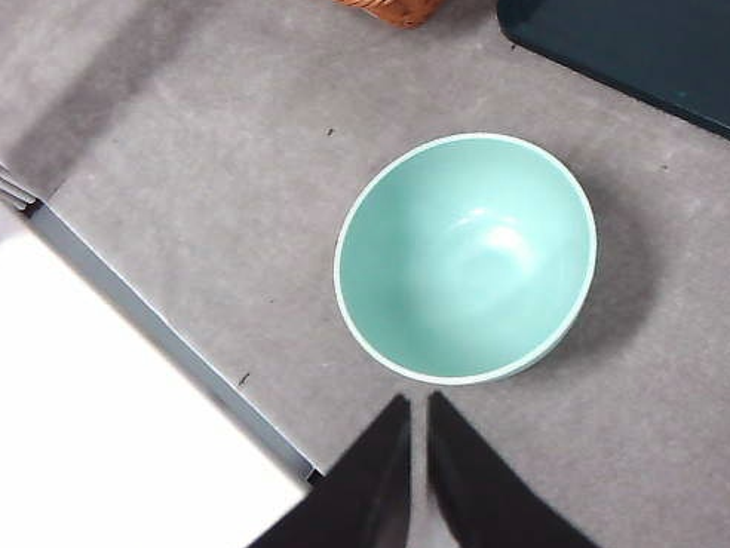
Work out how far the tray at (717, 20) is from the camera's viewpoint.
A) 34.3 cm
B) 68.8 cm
A)
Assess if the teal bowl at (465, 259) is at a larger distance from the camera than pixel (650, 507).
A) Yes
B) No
A)
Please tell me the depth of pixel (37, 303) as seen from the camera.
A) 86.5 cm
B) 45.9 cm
B)
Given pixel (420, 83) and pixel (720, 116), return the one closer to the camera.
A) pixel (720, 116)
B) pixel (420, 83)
A)
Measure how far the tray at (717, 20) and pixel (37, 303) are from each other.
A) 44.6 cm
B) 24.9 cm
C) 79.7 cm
A)
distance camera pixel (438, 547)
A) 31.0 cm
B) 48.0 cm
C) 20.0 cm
A)
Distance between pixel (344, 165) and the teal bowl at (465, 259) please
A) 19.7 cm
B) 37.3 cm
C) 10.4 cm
C)
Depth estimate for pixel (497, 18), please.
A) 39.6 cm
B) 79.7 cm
A)
